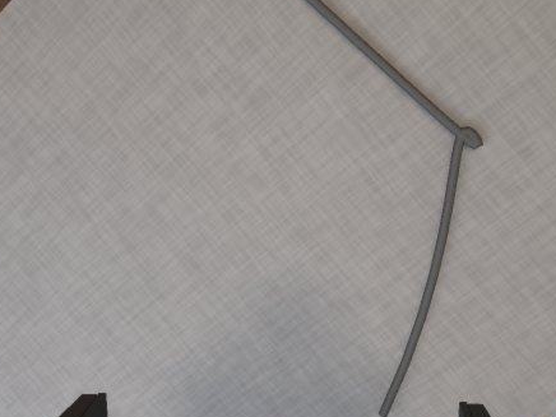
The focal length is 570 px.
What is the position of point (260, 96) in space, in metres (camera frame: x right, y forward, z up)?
(-0.010, 0.330, 0.065)

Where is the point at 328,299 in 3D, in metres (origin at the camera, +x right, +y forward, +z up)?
(0.031, 0.354, -0.055)

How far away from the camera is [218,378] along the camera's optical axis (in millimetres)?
390

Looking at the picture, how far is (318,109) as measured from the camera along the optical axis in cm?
32.3

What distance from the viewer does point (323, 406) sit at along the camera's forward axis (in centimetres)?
37.5

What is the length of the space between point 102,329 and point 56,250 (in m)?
0.061

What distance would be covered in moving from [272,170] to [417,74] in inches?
3.98

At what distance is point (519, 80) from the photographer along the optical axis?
0.290 metres

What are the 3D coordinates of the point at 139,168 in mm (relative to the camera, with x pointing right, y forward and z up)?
(-85, 363, 25)

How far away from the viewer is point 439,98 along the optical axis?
303 millimetres

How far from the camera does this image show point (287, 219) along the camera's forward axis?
13.65 inches

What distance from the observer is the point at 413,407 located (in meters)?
0.358

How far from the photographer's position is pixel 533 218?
30.7cm

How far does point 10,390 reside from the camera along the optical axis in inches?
17.25
